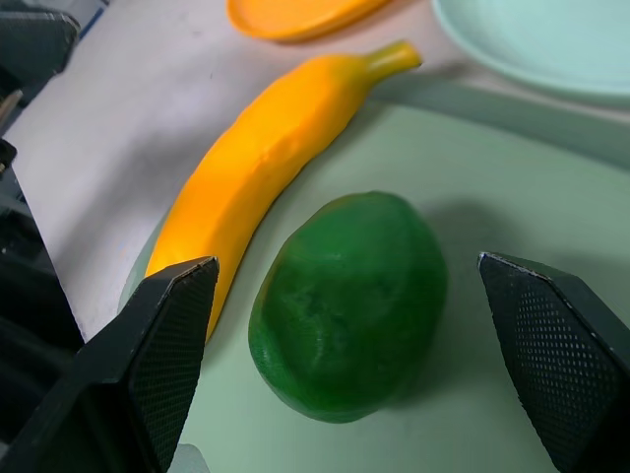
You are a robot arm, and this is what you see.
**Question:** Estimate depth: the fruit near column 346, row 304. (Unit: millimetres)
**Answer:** 99 mm

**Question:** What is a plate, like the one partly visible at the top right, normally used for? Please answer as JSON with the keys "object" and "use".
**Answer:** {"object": "plate", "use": "holding or serving food"}

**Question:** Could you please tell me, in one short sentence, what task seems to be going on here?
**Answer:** The gripper seems to be reaching to pick up a rounded green object that looks like a fruit.

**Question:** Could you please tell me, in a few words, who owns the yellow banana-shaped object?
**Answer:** Sorry, the photo can't show that.

